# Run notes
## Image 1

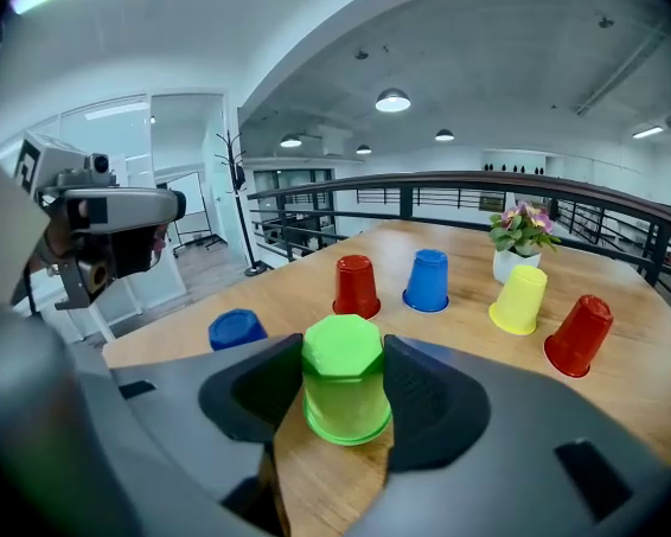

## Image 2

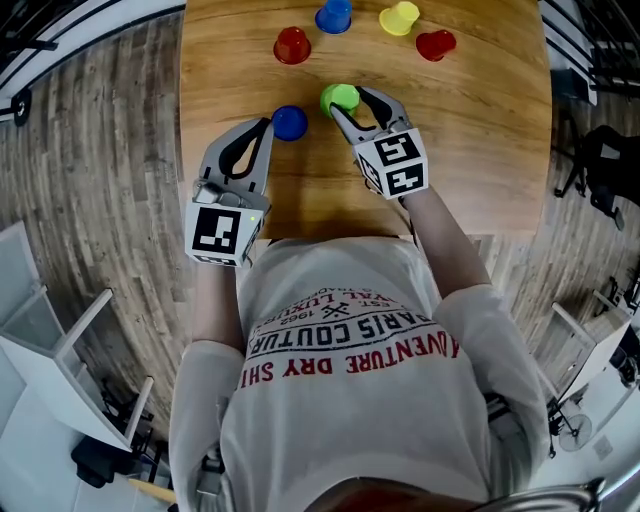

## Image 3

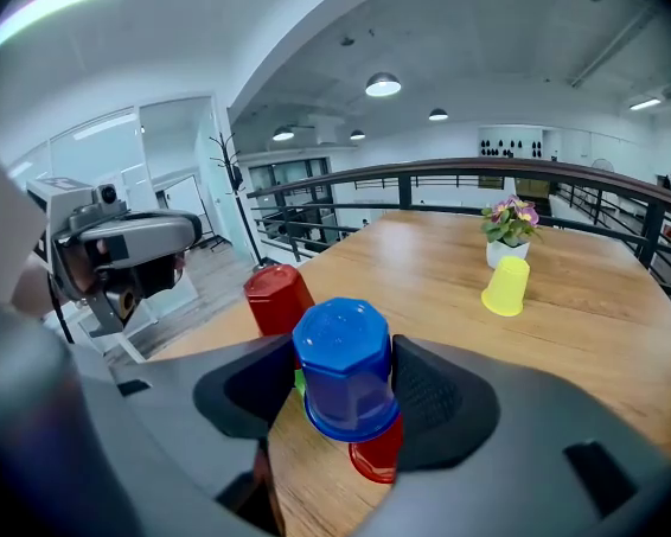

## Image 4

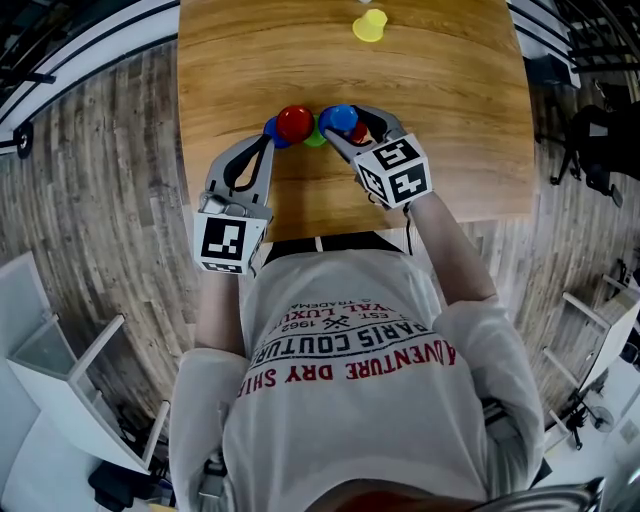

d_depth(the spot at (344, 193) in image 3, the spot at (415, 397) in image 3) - 683 cm
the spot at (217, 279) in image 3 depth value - 233 cm
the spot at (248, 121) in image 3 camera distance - 367 cm
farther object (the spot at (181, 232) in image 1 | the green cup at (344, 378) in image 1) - the spot at (181, 232) in image 1
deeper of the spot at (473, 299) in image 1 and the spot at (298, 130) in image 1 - the spot at (298, 130) in image 1
